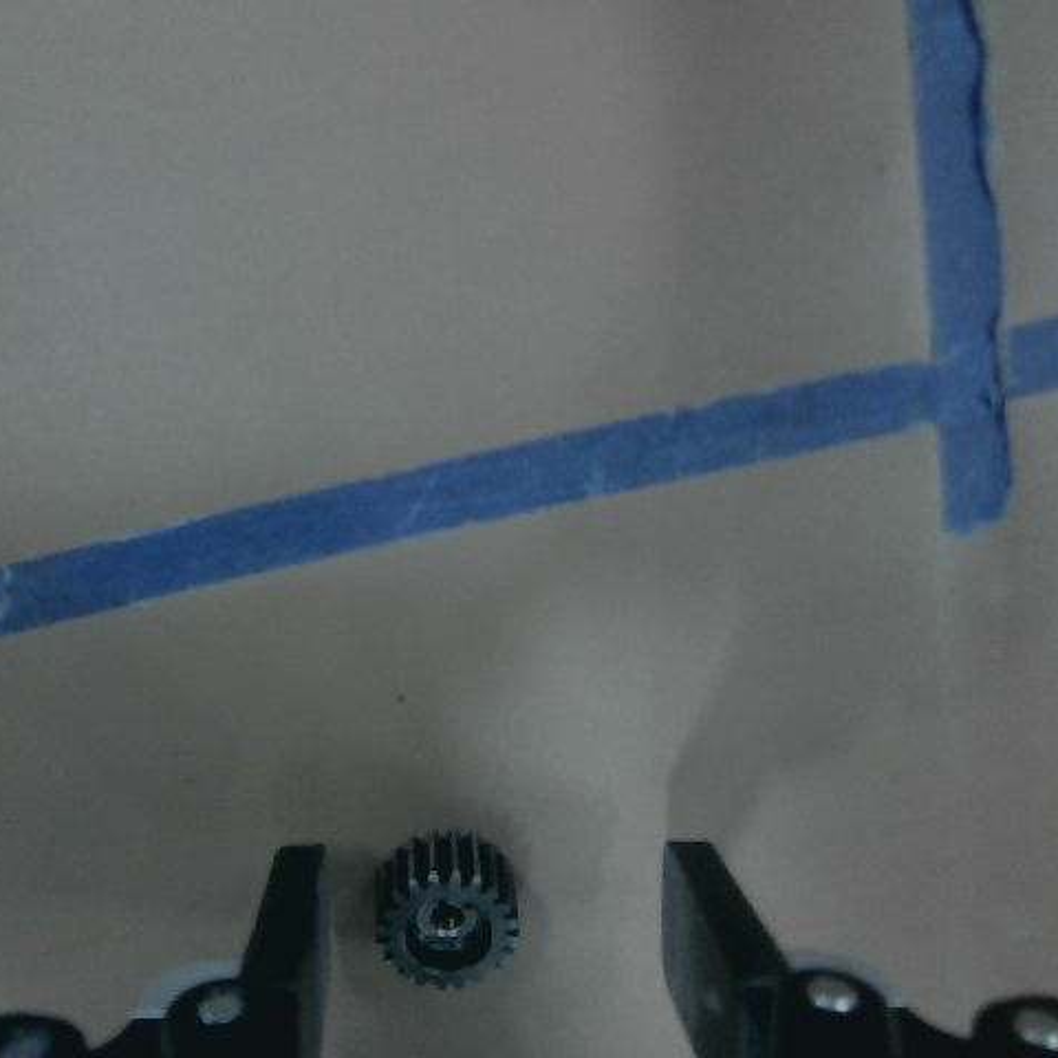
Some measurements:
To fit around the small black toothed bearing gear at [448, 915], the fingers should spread 0.8 inches.
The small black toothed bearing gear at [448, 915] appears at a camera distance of 6.3 inches.
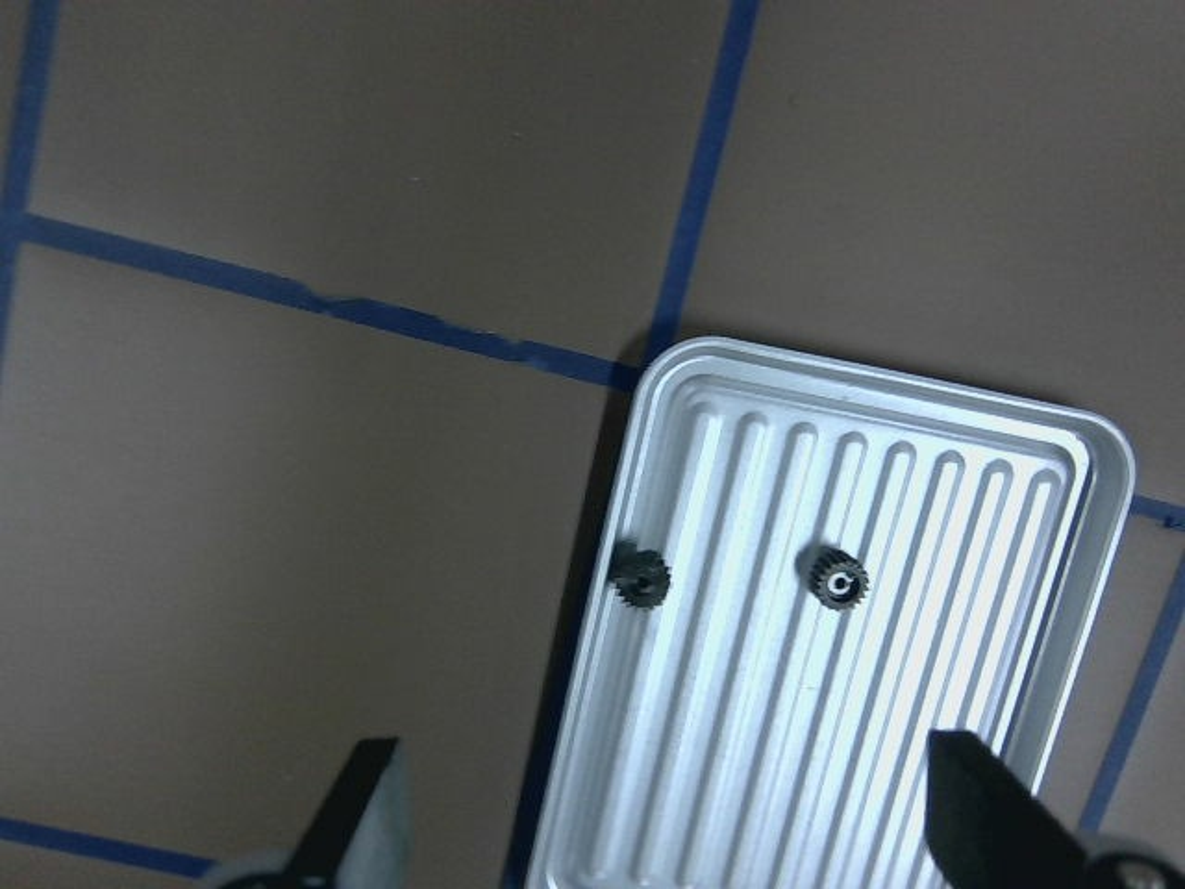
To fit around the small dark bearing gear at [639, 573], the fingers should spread 0.9 inches.
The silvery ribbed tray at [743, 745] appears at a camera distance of 14.2 inches.
